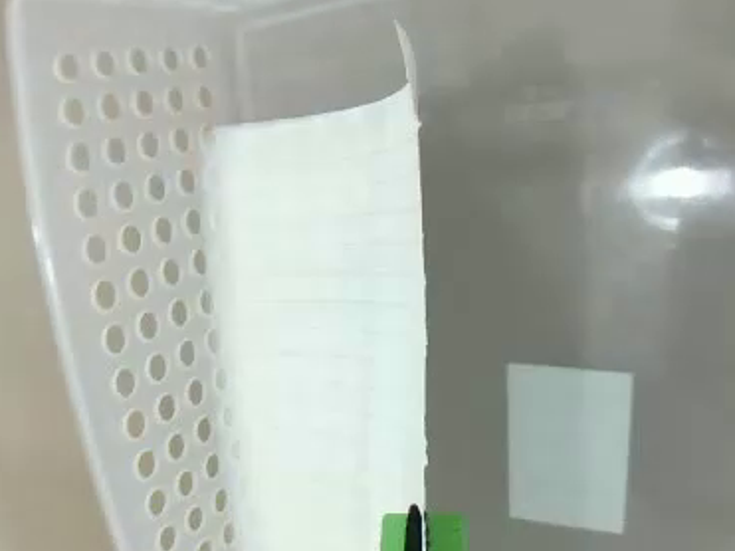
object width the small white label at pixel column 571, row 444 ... 3.6 cm
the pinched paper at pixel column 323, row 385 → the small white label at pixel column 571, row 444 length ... 7.4 cm
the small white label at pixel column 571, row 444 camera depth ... 20.0 cm
